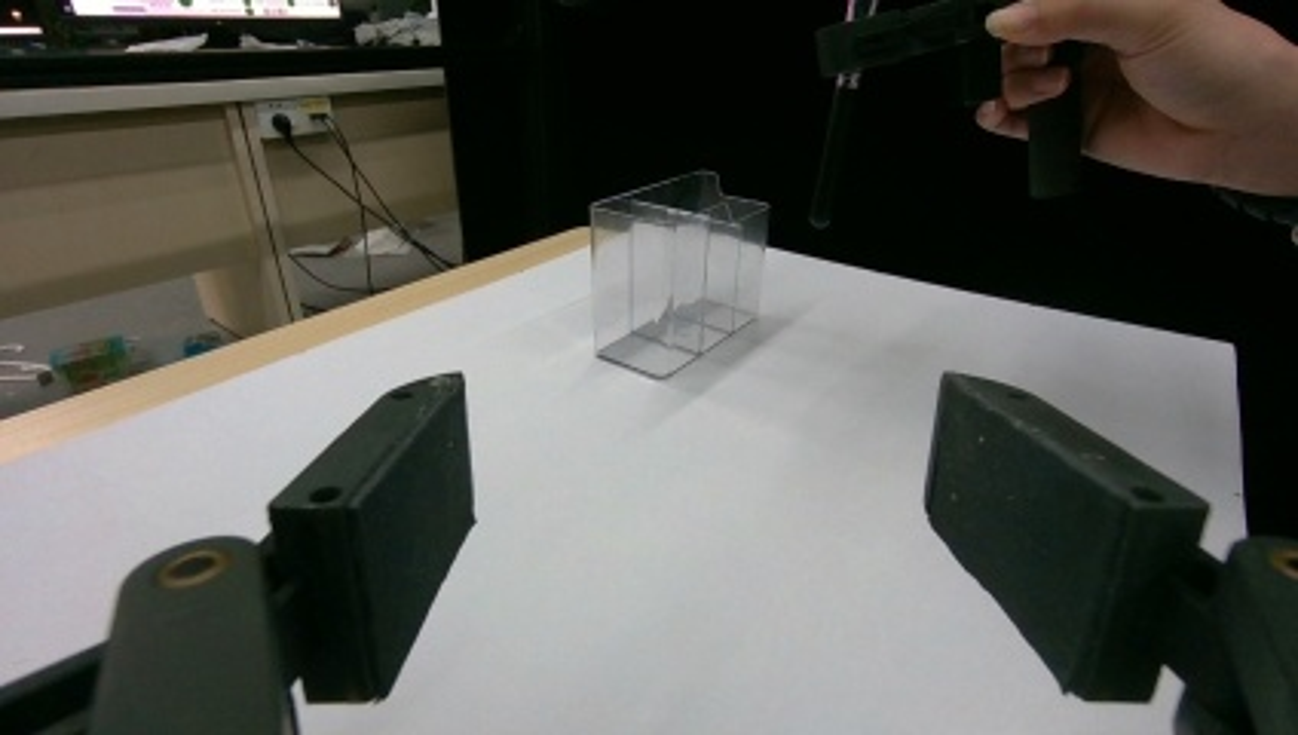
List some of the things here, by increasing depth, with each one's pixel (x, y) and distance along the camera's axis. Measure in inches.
- clear plastic organizer: [678, 264], 15.2 in
- white power outlet: [307, 117], 59.4 in

